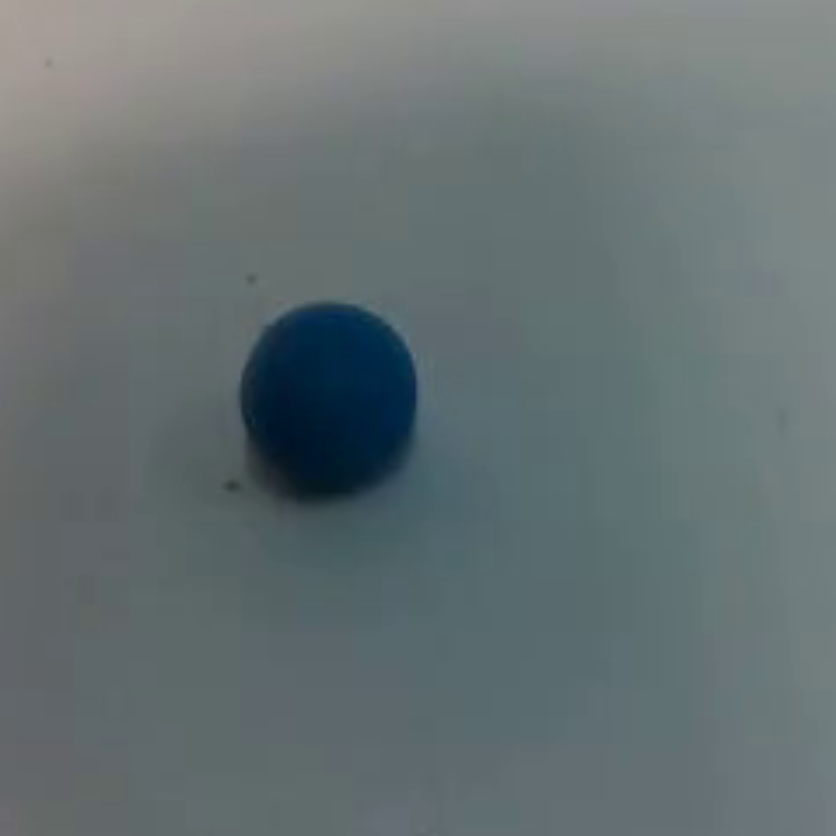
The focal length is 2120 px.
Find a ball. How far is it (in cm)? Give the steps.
Position in the image: (327, 400)
Edge pixels: (328, 302), (328, 498)
Size in the image = 498 - 302 = 196 px
Actual size ≈ 4.5 cm
Distance = focal length · actual size / size in the image = 2120 · 4.5 / 196 = 48.7 cm
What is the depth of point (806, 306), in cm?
51.1
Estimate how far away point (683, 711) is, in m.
0.434
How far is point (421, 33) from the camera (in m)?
0.604
